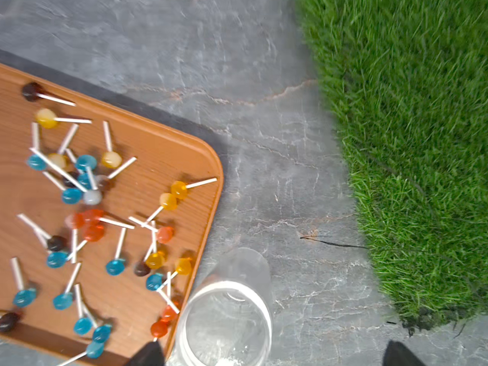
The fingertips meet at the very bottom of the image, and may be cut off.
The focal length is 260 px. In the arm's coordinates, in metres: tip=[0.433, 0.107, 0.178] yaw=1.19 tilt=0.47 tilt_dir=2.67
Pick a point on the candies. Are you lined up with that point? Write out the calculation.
Candies: at (92, 219)
Spot straight below the gripper: (268, 307)
Error right in the picture: about -0.159 m
Error up in the picture: about 0.043 m
Picture right, in the arm's axes = (cos(yaw), sin(yaw)) = (cos(1.19), sin(1.19)) = (0.372, 0.928)
Picture up, in the arm's axes = (-sin(yaw), cos(yaw)) = (-0.928, 0.372)
Move = error right * picture right + error up * picture up = -0.159 * (0.372, 0.928) + 0.043 * (-0.928, 0.372) = (-0.099, -0.132) m
New position = tip + move = (0.433, 0.107) + (-0.099, -0.132) = (0.334, -0.025) m
Length of the move = sqrt((-0.099)^2 + (-0.132)^2) = 0.165 m
Lined up (within 0.02 m)? 0.165 >= 0.02, so no
